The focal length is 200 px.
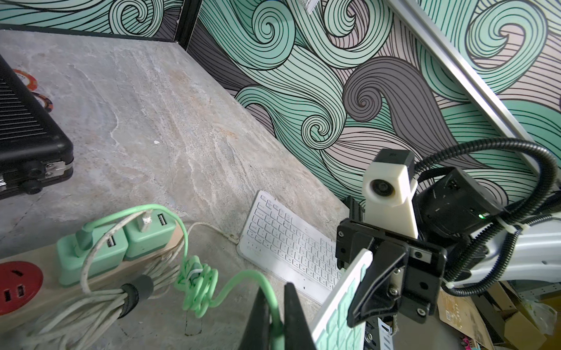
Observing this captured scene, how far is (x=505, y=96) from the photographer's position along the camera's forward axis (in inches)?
18.02

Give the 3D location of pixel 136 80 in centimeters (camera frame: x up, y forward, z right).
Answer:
(18.6, 39.8, -28.3)

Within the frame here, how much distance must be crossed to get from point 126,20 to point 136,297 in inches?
23.38

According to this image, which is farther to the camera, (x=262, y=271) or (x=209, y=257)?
(x=262, y=271)

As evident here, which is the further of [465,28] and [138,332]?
[465,28]

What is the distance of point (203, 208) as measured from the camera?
0.32 metres

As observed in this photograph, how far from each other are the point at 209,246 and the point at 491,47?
69.1 centimetres

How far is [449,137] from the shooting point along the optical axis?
53.6cm

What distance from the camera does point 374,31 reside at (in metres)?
0.48

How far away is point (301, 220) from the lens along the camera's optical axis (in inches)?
17.66

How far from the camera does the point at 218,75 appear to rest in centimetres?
65.0

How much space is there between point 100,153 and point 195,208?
14.6 centimetres

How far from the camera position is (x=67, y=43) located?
0.35 m

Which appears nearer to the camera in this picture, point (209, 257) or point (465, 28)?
point (209, 257)

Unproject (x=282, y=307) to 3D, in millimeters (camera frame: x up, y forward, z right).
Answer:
(-186, 302, 9)

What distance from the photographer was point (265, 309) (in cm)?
7.6

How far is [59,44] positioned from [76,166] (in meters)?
0.25

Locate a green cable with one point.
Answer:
(240, 277)
